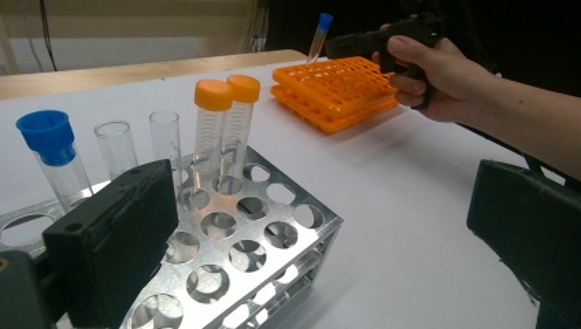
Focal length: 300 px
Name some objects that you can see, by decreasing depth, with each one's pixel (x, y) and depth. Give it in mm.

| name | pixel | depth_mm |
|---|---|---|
| clear glass test tube | [237, 126] | 187 |
| silver metal test tube rack | [239, 251] | 160 |
| clear glass test tube | [213, 98] | 159 |
| clear glass test tube | [165, 125] | 156 |
| clear glass test tube | [114, 137] | 138 |
| clear glass test tube | [48, 133] | 114 |

